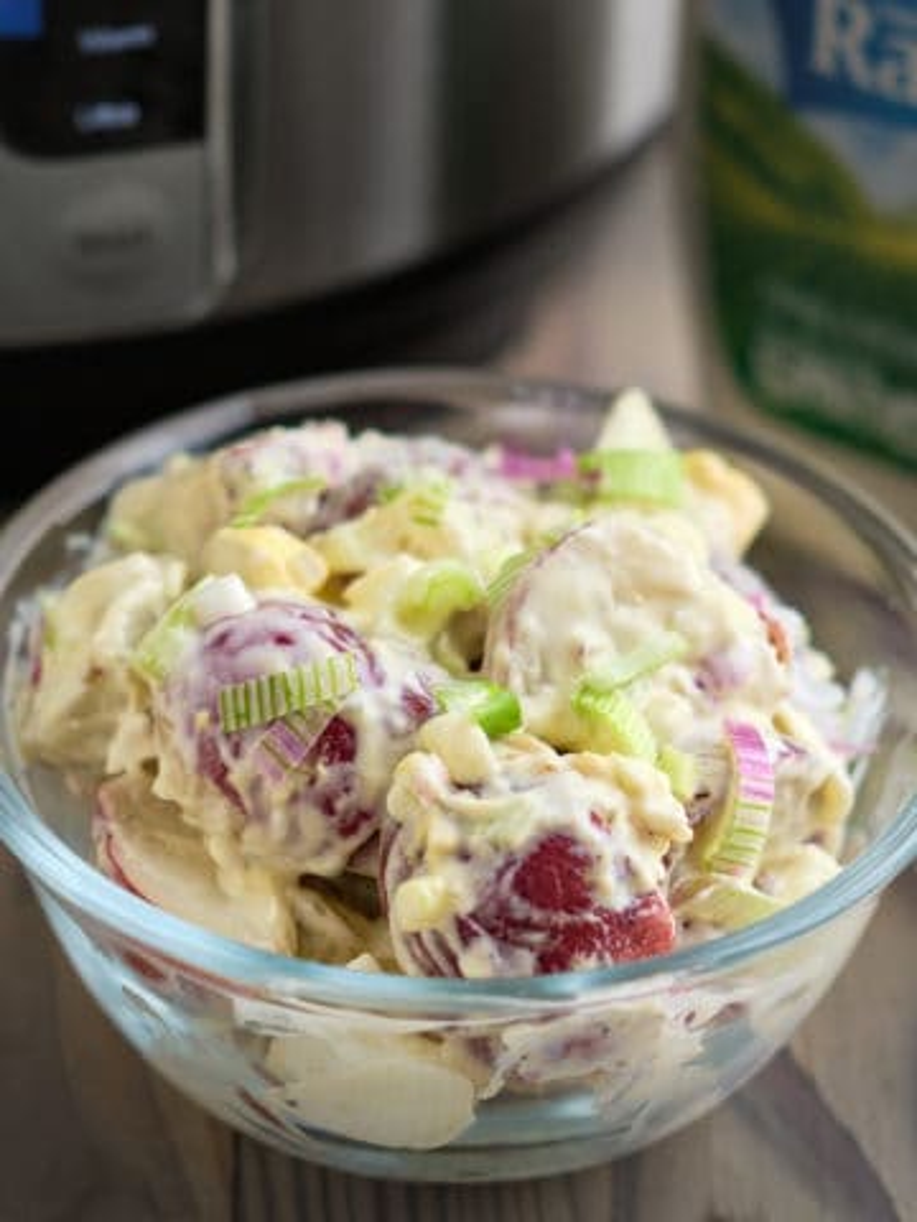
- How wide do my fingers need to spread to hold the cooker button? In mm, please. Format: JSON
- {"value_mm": 22}
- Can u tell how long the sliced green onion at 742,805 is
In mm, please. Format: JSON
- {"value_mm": 24}
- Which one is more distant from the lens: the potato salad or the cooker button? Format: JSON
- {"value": "cooker button"}
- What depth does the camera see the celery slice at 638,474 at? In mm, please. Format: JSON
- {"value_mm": 584}
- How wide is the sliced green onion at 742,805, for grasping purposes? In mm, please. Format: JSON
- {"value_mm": 7}
